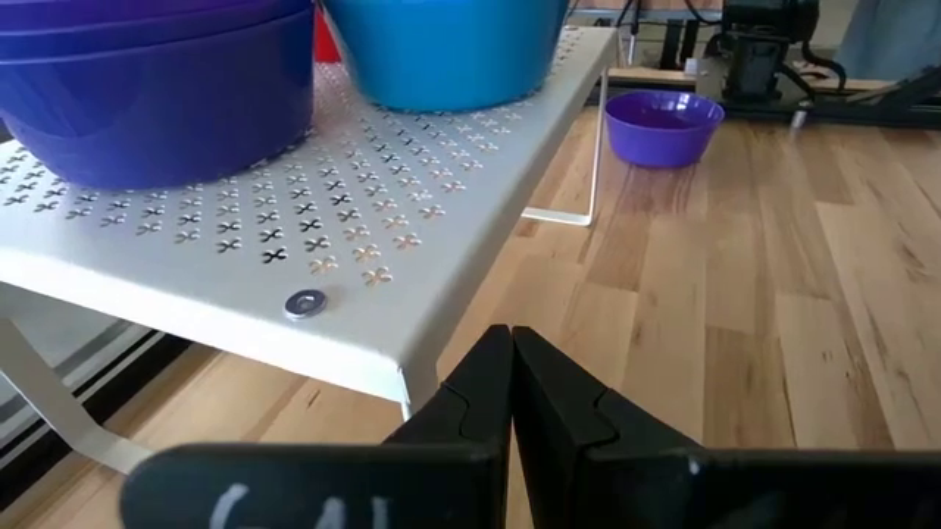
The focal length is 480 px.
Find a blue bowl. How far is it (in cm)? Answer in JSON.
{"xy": [438, 53], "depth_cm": 19.2}
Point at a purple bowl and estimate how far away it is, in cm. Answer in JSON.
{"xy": [681, 110], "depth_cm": 52.7}
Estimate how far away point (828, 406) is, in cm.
26.1
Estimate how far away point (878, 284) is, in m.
0.334
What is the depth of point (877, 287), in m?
0.333
